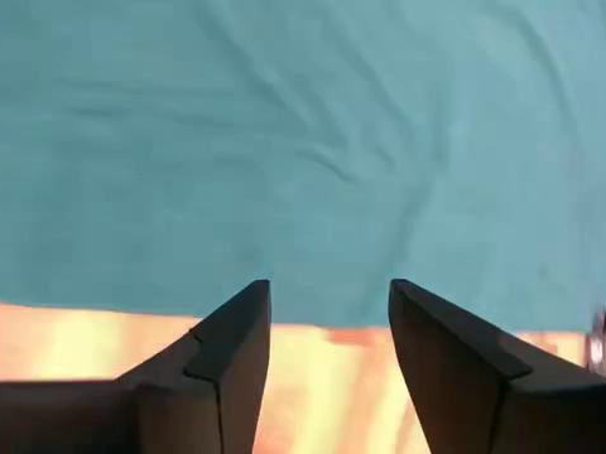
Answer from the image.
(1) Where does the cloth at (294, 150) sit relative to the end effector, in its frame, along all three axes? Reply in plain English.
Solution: It's 13 mm left, 10 mm up and 192 mm forward.
